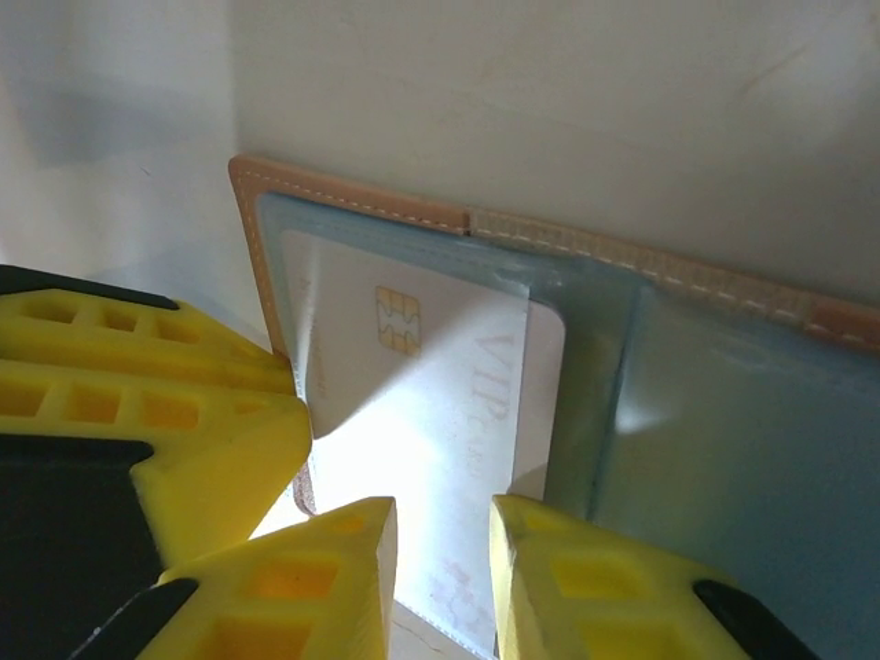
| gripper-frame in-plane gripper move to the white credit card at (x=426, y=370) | 0 cm to the left, 3 cm up |
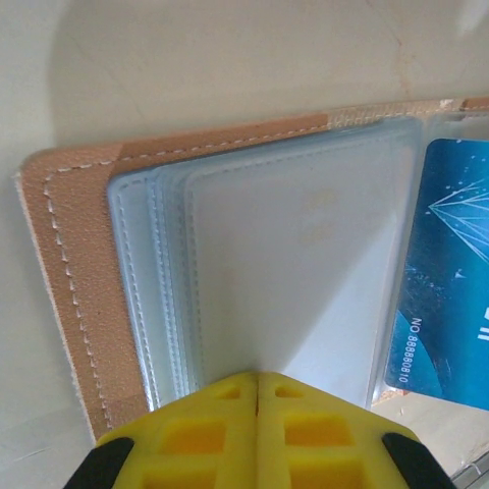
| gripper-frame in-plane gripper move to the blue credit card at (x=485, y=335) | 6 cm to the right, 0 cm up |
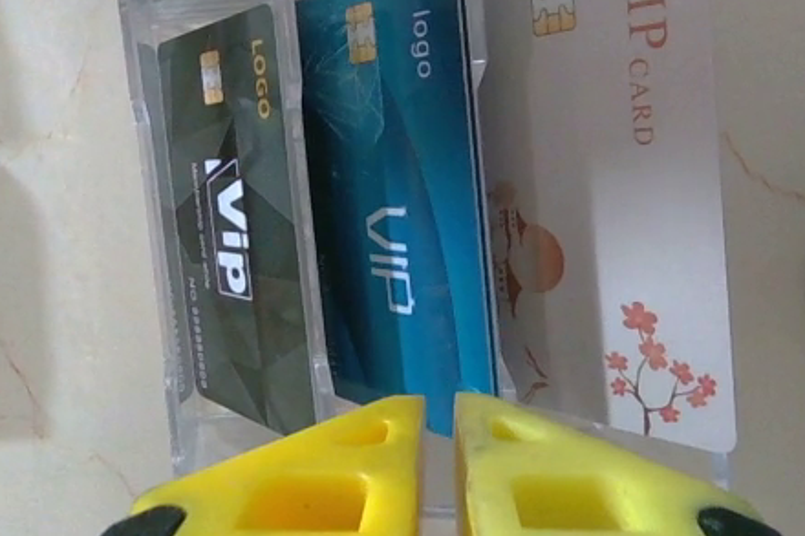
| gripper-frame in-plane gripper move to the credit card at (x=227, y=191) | 4 cm to the left, 0 cm up |
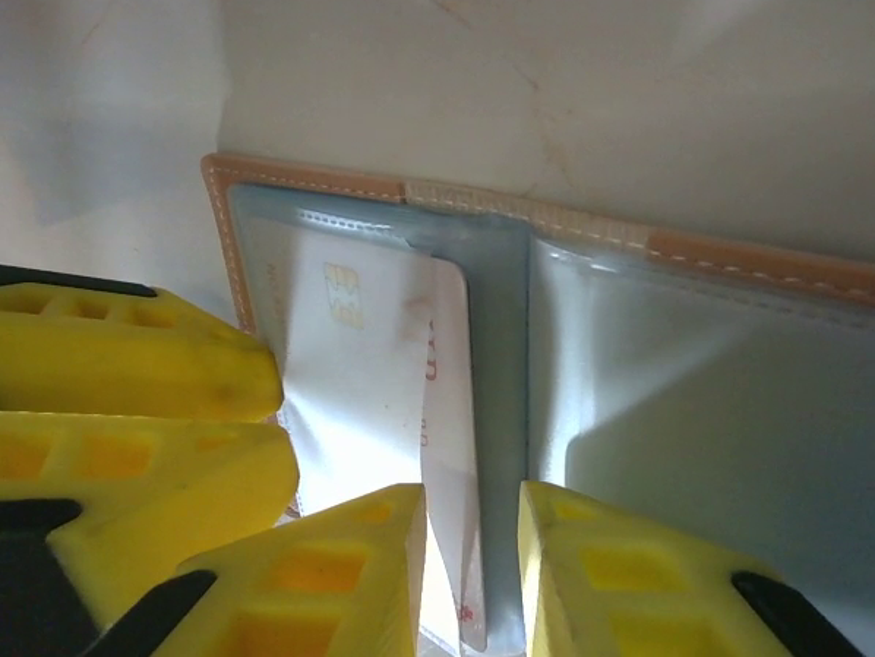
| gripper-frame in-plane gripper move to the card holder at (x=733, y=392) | 3 cm to the right, 3 cm up |
